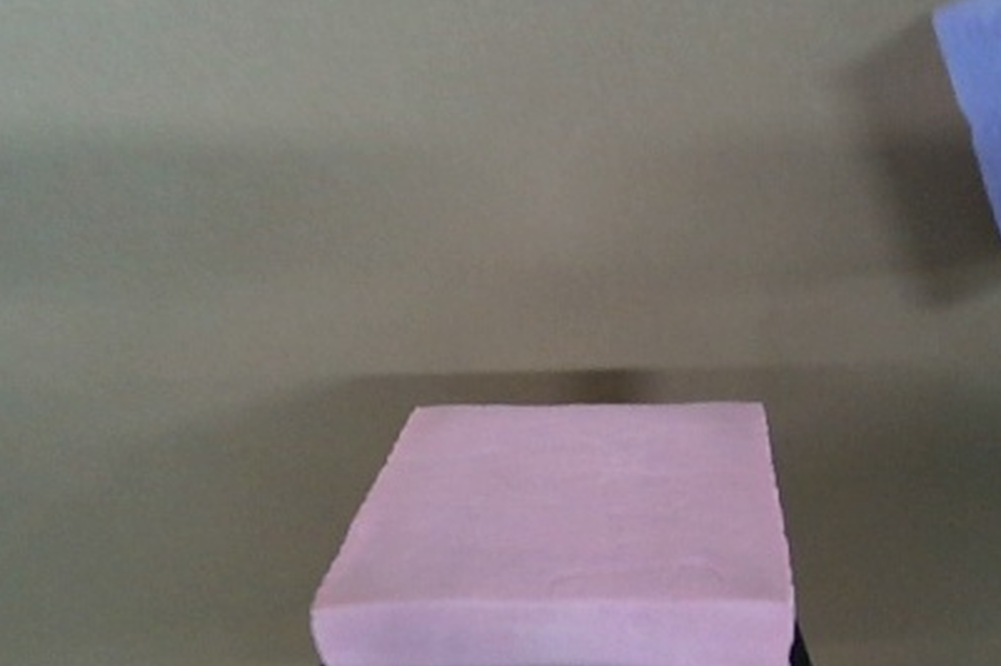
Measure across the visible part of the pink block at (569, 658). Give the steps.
True span: about 5.9 cm
Endpoints: (323, 658), (787, 658)
Apparent span = 787 - 323 = 464 px
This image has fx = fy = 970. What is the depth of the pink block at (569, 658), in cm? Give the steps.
Depth = focal length * true span / apparent span = 970 * 5.9 / 464 = 12.3 cm
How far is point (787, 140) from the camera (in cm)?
20.4
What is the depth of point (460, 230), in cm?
20.5
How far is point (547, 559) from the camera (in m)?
0.127
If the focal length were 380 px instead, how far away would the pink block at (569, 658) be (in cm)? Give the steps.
Depth = focal length * true span / apparent span = 380 * 5.9 / 464 = 4.8 cm
